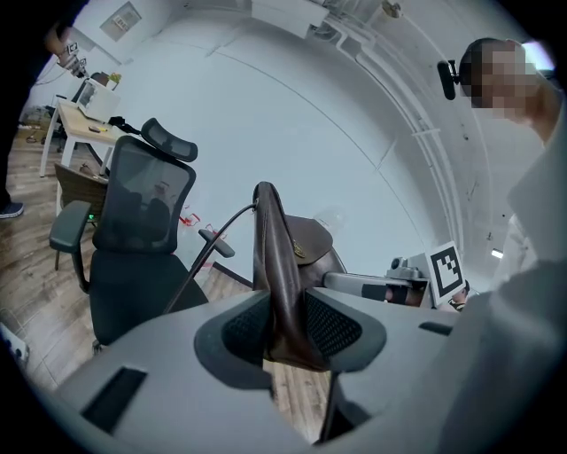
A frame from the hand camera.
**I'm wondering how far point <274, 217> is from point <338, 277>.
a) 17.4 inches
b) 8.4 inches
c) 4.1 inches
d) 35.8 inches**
c

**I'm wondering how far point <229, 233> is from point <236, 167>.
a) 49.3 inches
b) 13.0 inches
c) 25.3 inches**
c

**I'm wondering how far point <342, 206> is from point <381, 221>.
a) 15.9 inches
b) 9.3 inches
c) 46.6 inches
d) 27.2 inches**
d

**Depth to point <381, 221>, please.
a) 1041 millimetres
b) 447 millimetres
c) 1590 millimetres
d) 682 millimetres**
c

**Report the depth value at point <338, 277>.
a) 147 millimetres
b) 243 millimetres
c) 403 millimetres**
a

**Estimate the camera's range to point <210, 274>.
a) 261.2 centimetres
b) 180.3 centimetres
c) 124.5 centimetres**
c

